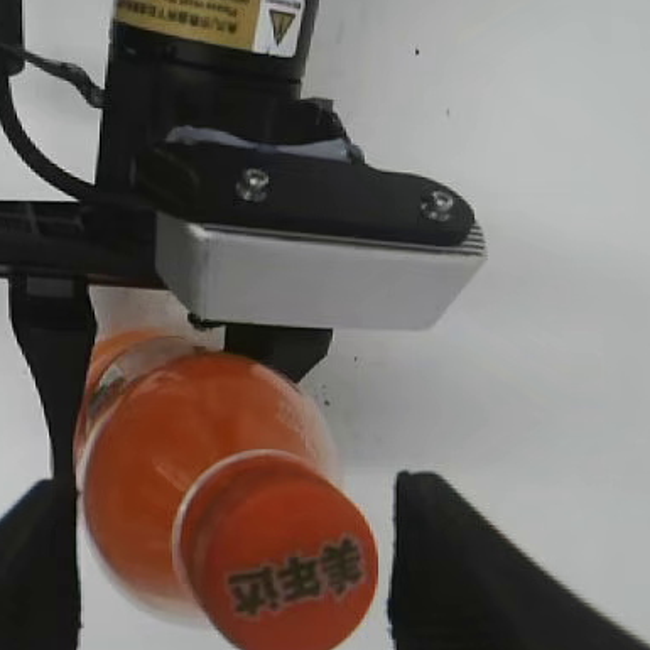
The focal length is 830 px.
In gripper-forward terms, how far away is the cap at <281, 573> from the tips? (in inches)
1.0
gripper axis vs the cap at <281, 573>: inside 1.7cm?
No
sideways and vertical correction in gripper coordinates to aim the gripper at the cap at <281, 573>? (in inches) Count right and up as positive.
(0.3, -1.1)
